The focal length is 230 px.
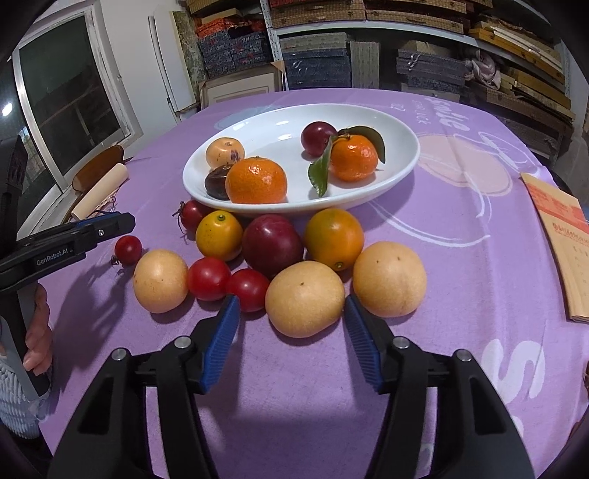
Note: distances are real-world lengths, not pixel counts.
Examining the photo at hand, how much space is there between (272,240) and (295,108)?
0.27 m

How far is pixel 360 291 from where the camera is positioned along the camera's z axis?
117mm

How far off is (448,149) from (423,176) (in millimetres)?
103

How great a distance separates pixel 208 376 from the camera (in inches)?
2.41

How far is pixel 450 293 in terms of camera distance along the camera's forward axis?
120 millimetres

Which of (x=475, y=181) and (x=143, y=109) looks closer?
(x=475, y=181)

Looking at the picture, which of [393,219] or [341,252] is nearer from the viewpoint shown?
[341,252]

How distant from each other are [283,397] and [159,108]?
1.63 m

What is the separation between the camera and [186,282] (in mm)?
138

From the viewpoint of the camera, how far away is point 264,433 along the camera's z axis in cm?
8.7

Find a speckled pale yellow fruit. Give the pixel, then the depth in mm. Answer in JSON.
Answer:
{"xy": [304, 299], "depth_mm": 105}

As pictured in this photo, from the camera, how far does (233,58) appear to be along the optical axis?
1.13 m

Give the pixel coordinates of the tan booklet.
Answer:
(560, 236)

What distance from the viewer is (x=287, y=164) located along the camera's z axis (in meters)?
0.24

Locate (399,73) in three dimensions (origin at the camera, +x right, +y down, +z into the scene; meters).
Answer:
(0.585, -0.911, 0.854)

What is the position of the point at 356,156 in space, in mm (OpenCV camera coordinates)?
(54, -70, 170)

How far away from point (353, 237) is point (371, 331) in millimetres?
61

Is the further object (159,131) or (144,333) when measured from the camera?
(159,131)

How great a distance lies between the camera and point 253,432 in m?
0.09
